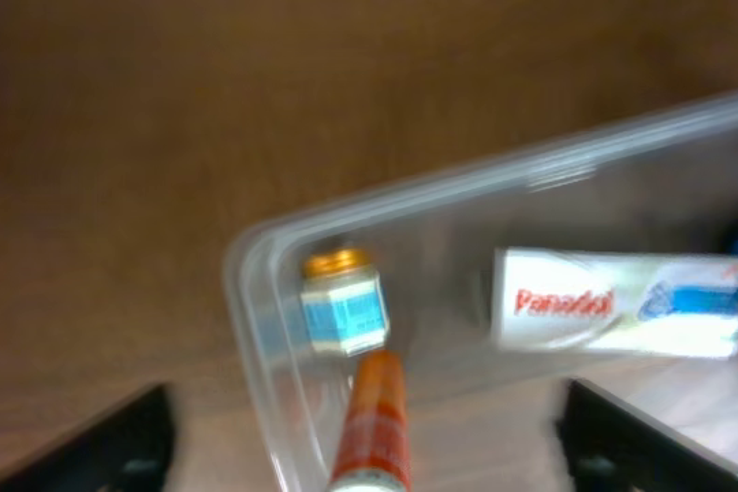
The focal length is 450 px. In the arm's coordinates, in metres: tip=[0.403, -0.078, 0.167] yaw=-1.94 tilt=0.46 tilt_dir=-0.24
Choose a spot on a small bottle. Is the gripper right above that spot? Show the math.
Small bottle: at (340, 295)
Where the gripper would land: (387, 313)
Offset right in the image: about -0.022 m
Offset up in the image: about 0.009 m
Image right, in the arm's axes = (cos(yaw), sin(yaw)) = (cos(-1.94), sin(-1.94)) = (-0.361, -0.933)
Image up, in the arm's axes = (-sin(yaw), cos(yaw)) = (0.933, -0.361)
Move = offset right * image right + offset up * image up = -0.022 * (-0.361, -0.933) + 0.009 * (0.933, -0.361) = (0.016, 0.017) m
New position = tip + move = (0.403, -0.078) + (0.016, 0.017) = (0.419, -0.061) m
Distance to move = sqrt(0.016^2 + 0.017^2) = 0.023 m
Lined up (within 0.02 m)? 0.023 >= 0.02, so no
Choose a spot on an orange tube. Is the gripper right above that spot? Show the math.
Orange tube: at (372, 465)
Where the gripper would land: (387, 313)
Offset right in the image: about -0.002 m
Offset up in the image: about -0.035 m
Image right, in the arm's axes = (cos(yaw), sin(yaw)) = (cos(-1.94), sin(-1.94)) = (-0.361, -0.933)
Image up, in the arm's axes = (-sin(yaw), cos(yaw)) = (0.933, -0.361)
Move = offset right * image right + offset up * image up = -0.002 * (-0.361, -0.933) + (-0.035) * (0.933, -0.361) = (-0.032, 0.015) m
New position = tip + move = (0.403, -0.078) + (-0.032, 0.015) = (0.371, -0.063) m
Distance to move = sqrt((-0.032)^2 + 0.015^2) = 0.035 m
Lined up (within 0.02 m)? 0.035 >= 0.02, so no
